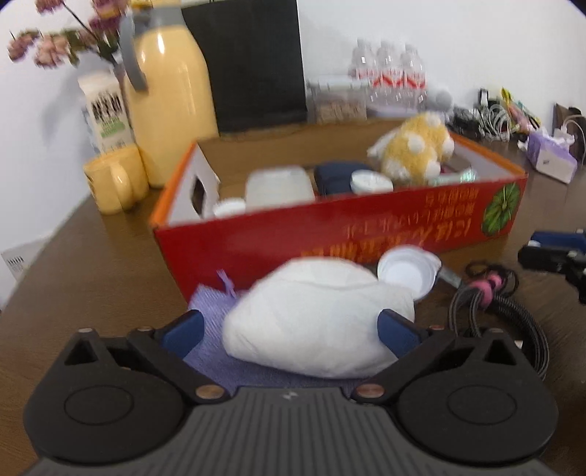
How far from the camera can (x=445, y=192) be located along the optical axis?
0.565 ft

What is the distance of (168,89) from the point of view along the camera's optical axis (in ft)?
1.027

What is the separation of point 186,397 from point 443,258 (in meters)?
0.221

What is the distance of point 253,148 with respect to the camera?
1.146 ft

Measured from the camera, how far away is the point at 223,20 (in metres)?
0.369

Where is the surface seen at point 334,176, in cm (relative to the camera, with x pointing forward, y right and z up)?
(28.1, 4.6, 7.3)

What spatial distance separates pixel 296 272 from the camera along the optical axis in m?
0.168

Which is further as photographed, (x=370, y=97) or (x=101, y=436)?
(x=370, y=97)

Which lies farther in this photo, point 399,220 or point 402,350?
point 399,220

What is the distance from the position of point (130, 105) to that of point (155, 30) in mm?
123

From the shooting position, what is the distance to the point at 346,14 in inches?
17.88

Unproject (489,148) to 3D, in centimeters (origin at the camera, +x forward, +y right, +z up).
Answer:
(49.3, 46.9, 22.9)

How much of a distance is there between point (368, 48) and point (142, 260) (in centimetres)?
62.0

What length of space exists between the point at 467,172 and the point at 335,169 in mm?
144

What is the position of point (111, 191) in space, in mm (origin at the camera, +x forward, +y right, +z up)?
(325, -258, 76)

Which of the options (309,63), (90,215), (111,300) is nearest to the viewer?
(111,300)

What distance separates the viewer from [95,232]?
306mm

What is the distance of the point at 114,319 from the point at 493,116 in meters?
0.898

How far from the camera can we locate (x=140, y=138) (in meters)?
0.349

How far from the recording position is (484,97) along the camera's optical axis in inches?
22.05

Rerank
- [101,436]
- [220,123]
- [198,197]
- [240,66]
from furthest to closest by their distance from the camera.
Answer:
[220,123] → [240,66] → [198,197] → [101,436]

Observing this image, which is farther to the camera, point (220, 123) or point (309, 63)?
point (309, 63)
